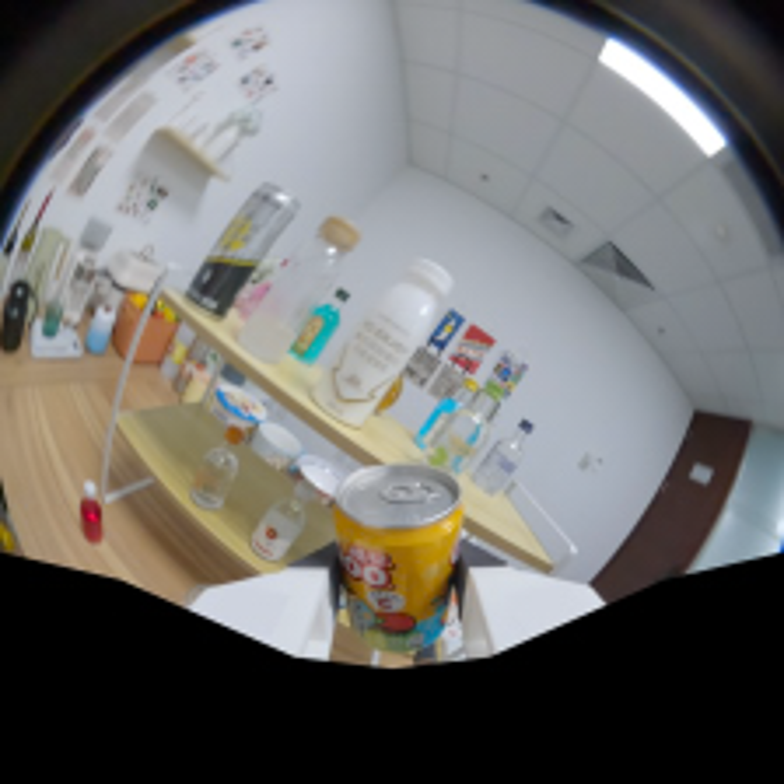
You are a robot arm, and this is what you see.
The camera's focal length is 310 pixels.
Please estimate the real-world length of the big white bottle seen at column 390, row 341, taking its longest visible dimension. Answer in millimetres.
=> 143 millimetres
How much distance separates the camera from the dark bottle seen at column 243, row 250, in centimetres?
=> 24.0 centimetres
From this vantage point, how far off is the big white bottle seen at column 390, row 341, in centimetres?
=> 23.0 centimetres
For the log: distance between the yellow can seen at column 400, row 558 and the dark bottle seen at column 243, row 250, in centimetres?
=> 28.0 centimetres
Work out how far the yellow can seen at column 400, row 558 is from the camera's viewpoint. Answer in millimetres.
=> 88 millimetres
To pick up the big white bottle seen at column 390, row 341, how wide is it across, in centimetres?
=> 4.4 centimetres
